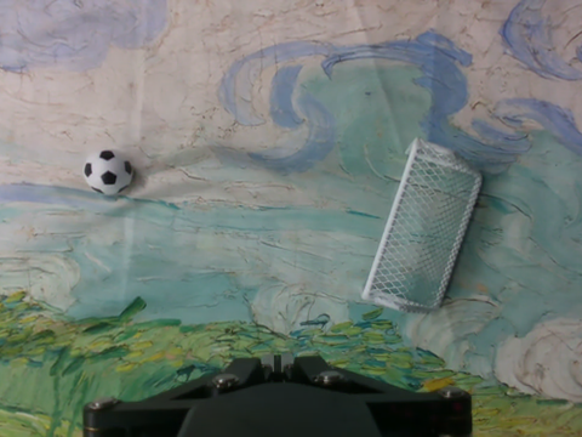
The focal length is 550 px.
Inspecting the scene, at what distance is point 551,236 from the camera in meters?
0.40

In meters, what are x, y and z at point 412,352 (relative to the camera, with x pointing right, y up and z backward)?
(0.091, -0.100, -0.410)

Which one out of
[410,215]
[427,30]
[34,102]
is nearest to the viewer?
[410,215]

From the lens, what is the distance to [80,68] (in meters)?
0.43

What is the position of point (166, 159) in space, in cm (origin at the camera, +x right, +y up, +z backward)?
(-9.7, 4.6, -42.8)

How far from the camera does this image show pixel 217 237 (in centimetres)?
42.4

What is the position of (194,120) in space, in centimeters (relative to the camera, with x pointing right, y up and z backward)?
(-7.5, 7.6, -42.6)

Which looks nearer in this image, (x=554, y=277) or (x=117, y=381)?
(x=554, y=277)

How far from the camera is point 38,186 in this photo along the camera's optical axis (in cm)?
43.7

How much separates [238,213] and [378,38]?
6.69 inches

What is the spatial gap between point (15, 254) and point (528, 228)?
1.295 ft

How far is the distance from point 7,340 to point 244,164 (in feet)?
0.77

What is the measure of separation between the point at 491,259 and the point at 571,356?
8.9 centimetres

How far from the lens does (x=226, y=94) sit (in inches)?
16.70

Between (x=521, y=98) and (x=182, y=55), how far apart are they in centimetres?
25.8

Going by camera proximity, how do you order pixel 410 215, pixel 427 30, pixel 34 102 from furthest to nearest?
pixel 34 102, pixel 427 30, pixel 410 215

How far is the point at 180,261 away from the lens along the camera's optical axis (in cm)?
42.6

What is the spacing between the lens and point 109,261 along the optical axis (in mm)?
431

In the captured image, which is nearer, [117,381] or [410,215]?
[410,215]

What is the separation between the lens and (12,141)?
43.9 centimetres

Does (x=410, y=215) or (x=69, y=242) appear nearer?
(x=410, y=215)

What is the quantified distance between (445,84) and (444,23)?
0.148 ft

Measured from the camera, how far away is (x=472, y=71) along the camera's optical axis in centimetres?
40.7
